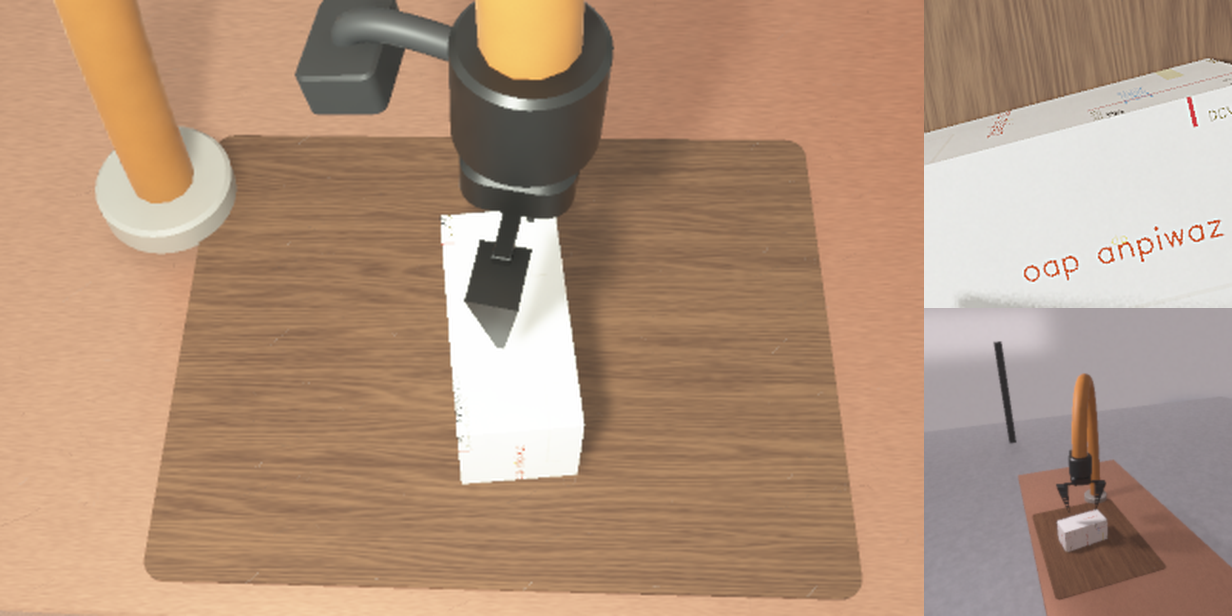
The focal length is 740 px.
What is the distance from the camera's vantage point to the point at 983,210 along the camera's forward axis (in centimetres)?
18.4

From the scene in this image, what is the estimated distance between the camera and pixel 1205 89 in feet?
0.61

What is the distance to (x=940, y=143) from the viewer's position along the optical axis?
21.4cm

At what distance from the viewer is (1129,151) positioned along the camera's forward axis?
18.3 centimetres

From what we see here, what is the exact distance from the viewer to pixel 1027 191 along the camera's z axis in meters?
0.18
